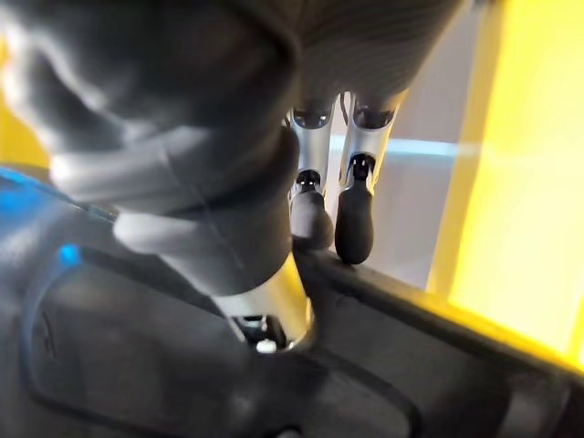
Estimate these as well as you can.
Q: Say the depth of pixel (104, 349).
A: 9.6 cm.
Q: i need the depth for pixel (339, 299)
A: 9.5 cm.
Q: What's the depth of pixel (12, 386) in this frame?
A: 9.4 cm.
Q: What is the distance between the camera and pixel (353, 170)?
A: 11.1 cm.
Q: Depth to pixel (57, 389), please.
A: 9.7 cm.
